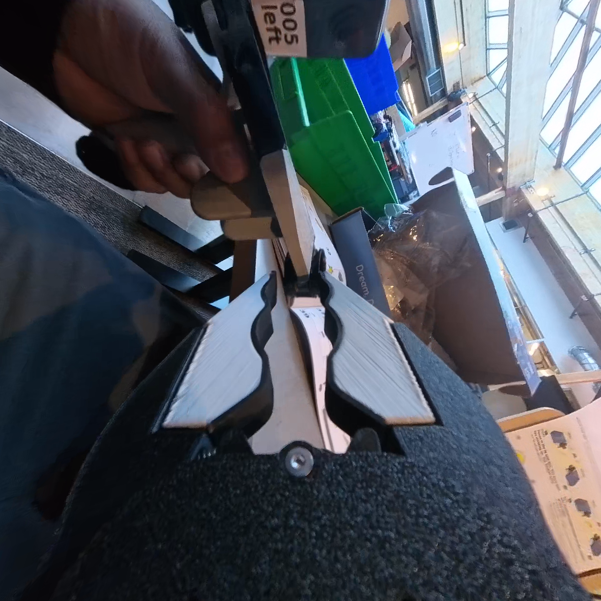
The wheel at 304,286 is how far from the camera?
14.1 cm.
Pixel 401,223 is how far from the camera?
40.3 cm.
Pixel 52,412 is how far from the camera?
17.1 cm.
Pixel 395,495 is how far from the camera?
4.7 cm.
